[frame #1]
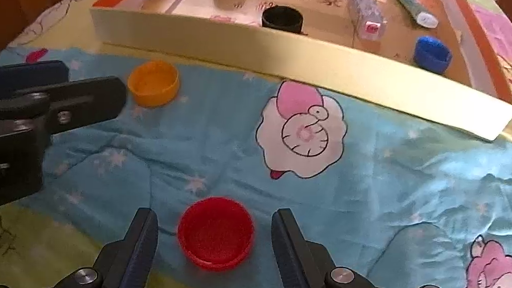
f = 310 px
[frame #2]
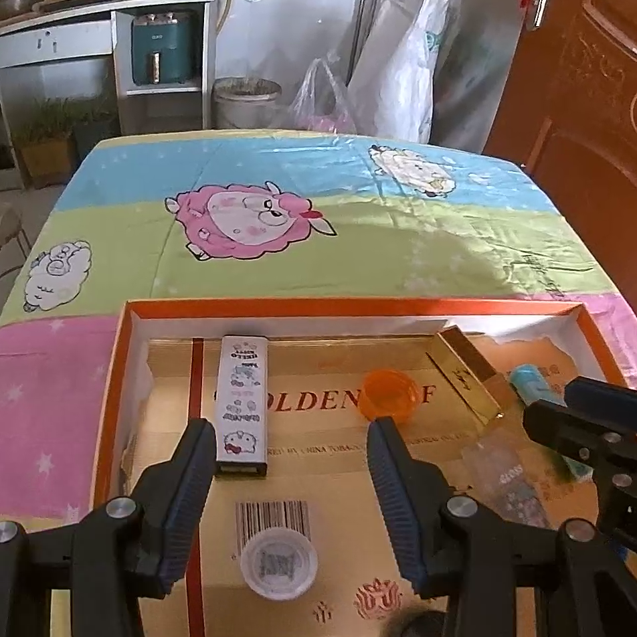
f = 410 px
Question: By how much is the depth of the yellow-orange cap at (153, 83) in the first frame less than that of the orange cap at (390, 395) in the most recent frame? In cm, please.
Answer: 2.9

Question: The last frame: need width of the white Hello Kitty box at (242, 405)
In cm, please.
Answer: 2.5

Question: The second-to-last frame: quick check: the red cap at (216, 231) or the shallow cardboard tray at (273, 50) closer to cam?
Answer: red cap

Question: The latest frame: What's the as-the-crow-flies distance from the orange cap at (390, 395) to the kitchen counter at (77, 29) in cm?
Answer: 150.1

